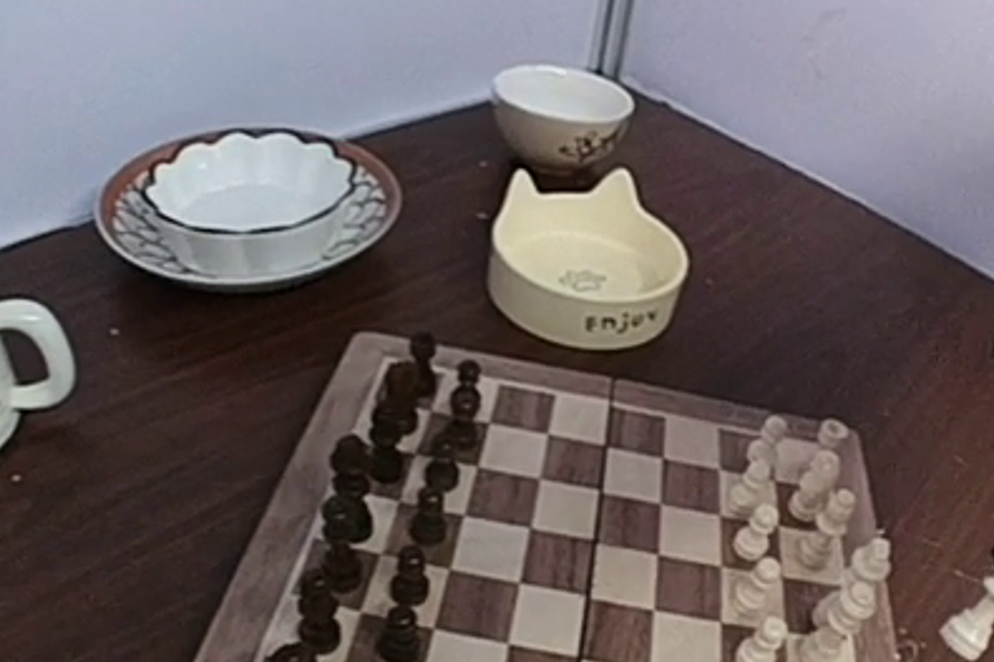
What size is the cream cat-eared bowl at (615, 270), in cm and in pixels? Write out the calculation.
True size ≈ 12.9 cm
Opposite edges: (491, 259), (688, 259)
Size in the image = 688 - 491 = 197 px
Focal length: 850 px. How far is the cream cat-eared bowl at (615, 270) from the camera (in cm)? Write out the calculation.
Distance = focal length × true size / size in the image = 850 × 12.9 / 197 = 55.7 cm
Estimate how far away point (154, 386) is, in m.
0.45
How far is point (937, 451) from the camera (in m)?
0.47
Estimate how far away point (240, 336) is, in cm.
49.2
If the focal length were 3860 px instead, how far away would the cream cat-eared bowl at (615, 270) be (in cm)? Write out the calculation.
Distance = focal length × true size / size in the image = 3860 × 12.9 / 197 = 252.8 cm
